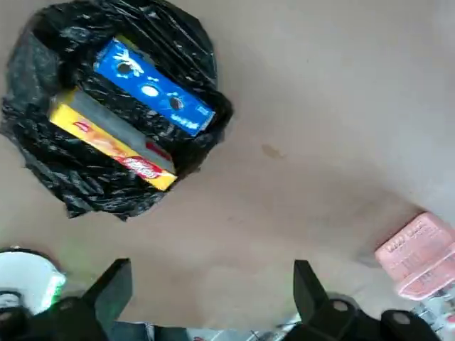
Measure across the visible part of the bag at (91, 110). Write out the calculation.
Real size ≈ 35.3 cm
Edges: (25, 166), (199, 22)
Apparent size = √((199 − 25)² + (166 − 22)²) = 226 px
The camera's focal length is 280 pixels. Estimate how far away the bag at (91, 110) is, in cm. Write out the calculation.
Depth = focal length × real size / apparent size = 280 × 35.3 / 226 = 43.7 cm
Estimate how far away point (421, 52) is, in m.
0.547
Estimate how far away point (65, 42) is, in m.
0.354
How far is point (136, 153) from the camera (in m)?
0.426
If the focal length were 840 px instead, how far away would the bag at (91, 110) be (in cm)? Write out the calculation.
Depth = focal length × real size / apparent size = 840 × 35.3 / 226 = 131.2 cm
